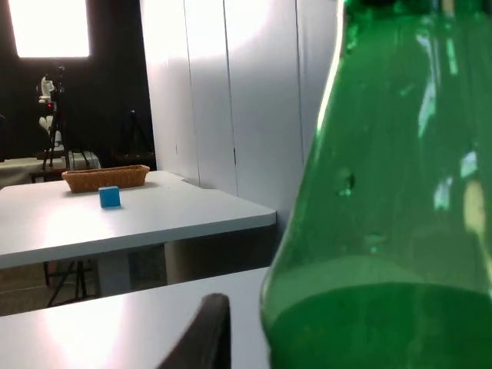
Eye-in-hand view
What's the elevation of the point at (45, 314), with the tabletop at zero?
0.0 inches
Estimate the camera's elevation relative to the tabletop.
7.9 inches
